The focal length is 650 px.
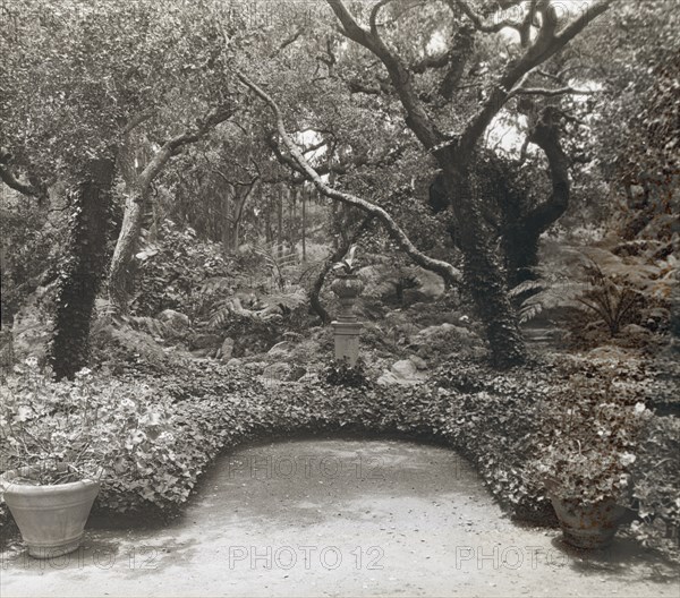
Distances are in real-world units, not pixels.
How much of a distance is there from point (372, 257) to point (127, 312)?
24.5ft

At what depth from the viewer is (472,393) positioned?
893cm

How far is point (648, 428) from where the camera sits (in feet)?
14.8

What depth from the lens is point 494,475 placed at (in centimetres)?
563

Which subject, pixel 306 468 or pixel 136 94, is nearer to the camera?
pixel 306 468

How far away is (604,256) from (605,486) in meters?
5.02

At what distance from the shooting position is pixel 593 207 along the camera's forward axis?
619 inches

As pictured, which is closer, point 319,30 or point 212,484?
point 212,484

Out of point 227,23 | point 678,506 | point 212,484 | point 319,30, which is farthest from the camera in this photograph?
point 319,30

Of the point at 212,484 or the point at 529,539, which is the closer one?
the point at 529,539

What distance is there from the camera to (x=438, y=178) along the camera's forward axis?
15.5m

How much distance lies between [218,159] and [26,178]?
4.85 m

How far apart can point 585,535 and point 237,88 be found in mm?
9050

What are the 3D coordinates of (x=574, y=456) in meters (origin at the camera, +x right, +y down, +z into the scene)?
(1.62, 1.10, 4.49)

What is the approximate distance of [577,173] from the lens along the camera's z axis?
50.6 feet

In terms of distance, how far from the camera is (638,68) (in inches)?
256

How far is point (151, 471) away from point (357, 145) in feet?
34.8

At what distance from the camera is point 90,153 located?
7484 millimetres

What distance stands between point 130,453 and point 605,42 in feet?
26.3

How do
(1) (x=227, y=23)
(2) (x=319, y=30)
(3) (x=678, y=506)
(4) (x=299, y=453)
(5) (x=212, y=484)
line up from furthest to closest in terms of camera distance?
(2) (x=319, y=30) → (1) (x=227, y=23) → (4) (x=299, y=453) → (5) (x=212, y=484) → (3) (x=678, y=506)

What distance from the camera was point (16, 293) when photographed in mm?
11906

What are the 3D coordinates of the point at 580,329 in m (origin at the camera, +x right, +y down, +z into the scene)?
(3.73, 0.47, 10.03)

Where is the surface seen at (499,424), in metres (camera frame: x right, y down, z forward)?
(1.70, 1.33, 6.89)
